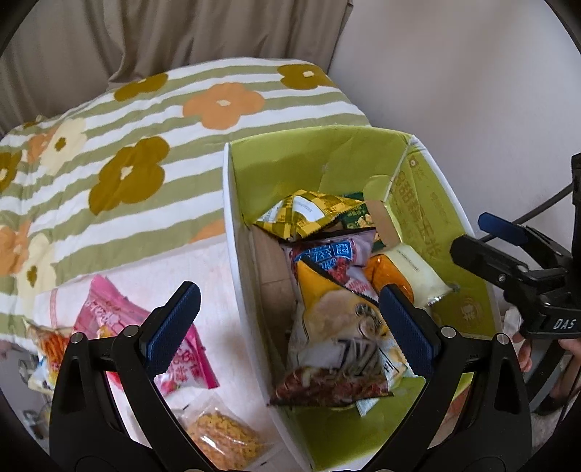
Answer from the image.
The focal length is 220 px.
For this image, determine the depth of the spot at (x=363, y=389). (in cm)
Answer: around 12.6 cm
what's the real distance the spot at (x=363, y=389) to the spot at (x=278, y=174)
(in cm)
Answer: around 22.9 cm
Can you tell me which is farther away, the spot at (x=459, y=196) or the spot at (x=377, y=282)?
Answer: the spot at (x=459, y=196)
